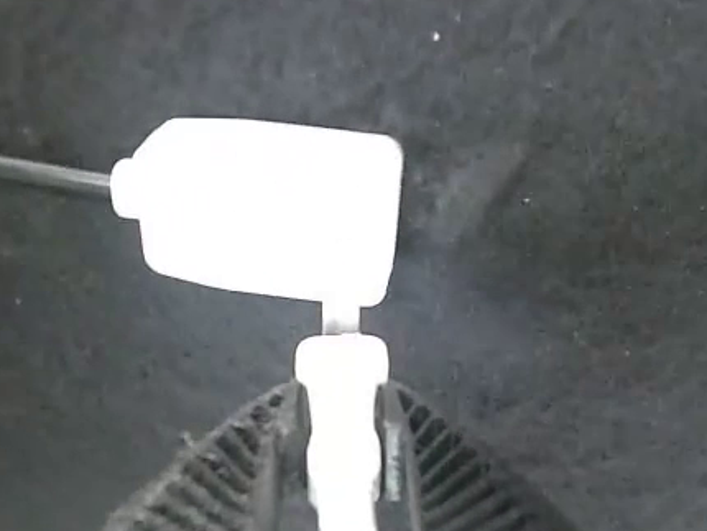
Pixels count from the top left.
The photo places pixel <681, 89> at a depth of 5.6 inches.
The white outlet socket at <265, 226> lies at a distance from the small white two-prong plug at <341, 456> of about 1.8 inches.
Of pixel <120, 364> and the white outlet socket at <265, 226>, the one farther from the camera is pixel <120, 364>.
The small white two-prong plug at <341, 456> is at a depth of 4.8 inches.
Straight-line distance, pixel <681, 89> to pixel <295, 400>: 3.7 inches.
